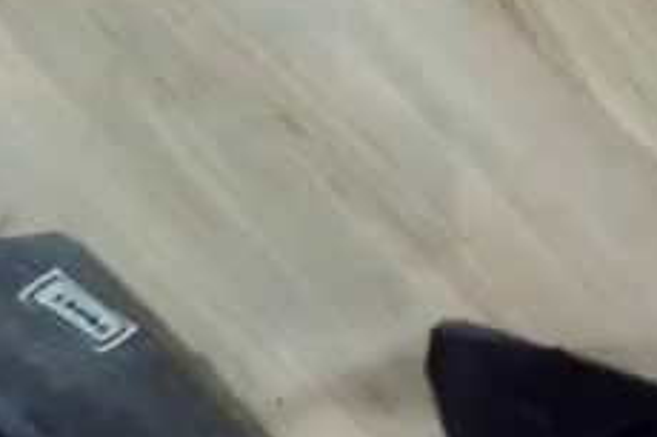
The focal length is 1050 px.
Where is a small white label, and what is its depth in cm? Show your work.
Pixel: (52, 292)
Endpoints: (34, 280), (121, 344)
Span in the image = √((121 − 34)² + (344 − 280)²) = 108 px
True span ≈ 3.8 cm
Distance from the camera = focal length × true span / span in the image = 1050 × 3.8 / 108 = 36.9 cm
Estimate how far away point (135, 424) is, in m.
0.310
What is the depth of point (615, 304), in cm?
35.6
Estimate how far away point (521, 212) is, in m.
0.366
